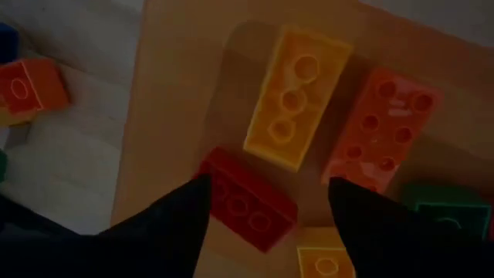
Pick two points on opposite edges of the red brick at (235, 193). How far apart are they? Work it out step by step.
Real size ≈ 6.2 cm
Edges: (200, 167), (287, 233)
Size in the image = √((287 − 200)² + (233 − 167)²) = 109 px
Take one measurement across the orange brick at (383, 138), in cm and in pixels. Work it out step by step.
Real size ≈ 3.1 cm
Edges: (346, 121), (407, 150)
Size in the image = √((407 − 346)² + (150 − 121)²) = 68 px
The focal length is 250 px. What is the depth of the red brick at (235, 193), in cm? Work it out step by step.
Depth = focal length × real size / size in the image = 250 × 6.2 / 109 = 14.2 cm
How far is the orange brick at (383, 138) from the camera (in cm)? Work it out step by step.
Depth = focal length × real size / size in the image = 250 × 3.1 / 68 = 11.4 cm
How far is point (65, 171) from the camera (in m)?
0.206
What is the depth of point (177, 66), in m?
0.155
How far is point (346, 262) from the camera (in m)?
0.144
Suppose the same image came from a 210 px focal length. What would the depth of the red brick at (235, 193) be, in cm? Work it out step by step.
Depth = focal length × real size / size in the image = 210 × 6.2 / 109 = 11.9 cm
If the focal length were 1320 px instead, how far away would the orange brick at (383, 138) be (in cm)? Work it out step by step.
Depth = focal length × real size / size in the image = 1320 × 3.1 / 68 = 60.2 cm
